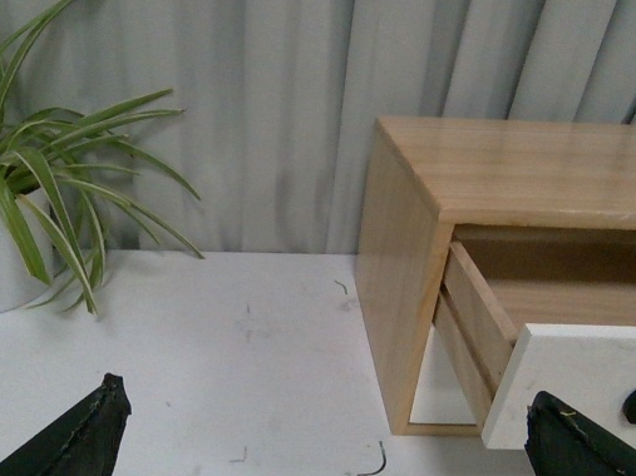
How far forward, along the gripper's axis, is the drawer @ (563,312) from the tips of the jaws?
22.8cm
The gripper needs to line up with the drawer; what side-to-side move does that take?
right 20.4cm
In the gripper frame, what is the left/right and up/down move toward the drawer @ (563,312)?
right 20.4cm, down 13.3cm
